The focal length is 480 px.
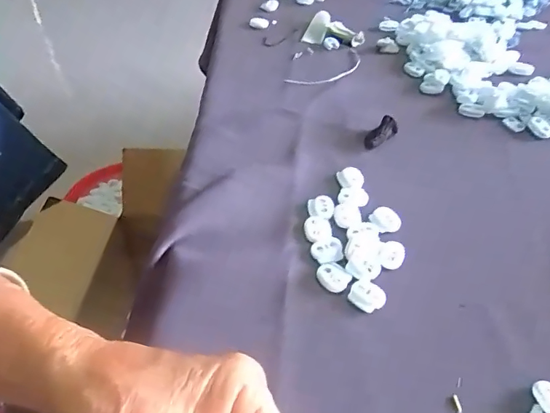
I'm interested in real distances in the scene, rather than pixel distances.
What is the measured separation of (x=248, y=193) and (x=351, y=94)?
165mm

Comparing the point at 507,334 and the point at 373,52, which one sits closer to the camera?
the point at 507,334

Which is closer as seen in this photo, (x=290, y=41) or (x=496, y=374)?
(x=496, y=374)

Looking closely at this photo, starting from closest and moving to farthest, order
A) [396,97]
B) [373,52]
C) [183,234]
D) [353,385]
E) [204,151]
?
[353,385]
[183,234]
[204,151]
[396,97]
[373,52]

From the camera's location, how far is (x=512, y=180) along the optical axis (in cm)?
37.2

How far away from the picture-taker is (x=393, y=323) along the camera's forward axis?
0.965 ft

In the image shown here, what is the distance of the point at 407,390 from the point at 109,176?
2.882ft

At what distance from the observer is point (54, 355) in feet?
0.648

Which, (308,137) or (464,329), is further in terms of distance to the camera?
(308,137)

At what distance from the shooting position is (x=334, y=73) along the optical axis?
48.7 centimetres

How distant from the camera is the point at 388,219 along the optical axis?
34.4cm

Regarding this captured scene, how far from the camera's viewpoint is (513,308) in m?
0.303

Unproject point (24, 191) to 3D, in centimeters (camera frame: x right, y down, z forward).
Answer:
(-35.1, -2.1, 66.8)

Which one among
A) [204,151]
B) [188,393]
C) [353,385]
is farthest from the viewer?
[204,151]

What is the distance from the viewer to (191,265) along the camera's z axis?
326 millimetres

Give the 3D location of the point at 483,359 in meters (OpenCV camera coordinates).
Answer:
(0.121, 0.089, 0.278)

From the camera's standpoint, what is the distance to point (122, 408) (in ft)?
0.588

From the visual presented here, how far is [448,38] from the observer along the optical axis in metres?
0.497

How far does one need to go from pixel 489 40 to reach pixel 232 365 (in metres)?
0.450

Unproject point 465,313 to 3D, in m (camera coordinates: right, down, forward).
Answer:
(0.120, 0.067, 0.300)

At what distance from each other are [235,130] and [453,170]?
7.44 inches

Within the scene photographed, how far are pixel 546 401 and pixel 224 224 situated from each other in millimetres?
225

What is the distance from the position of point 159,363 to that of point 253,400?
0.042 meters
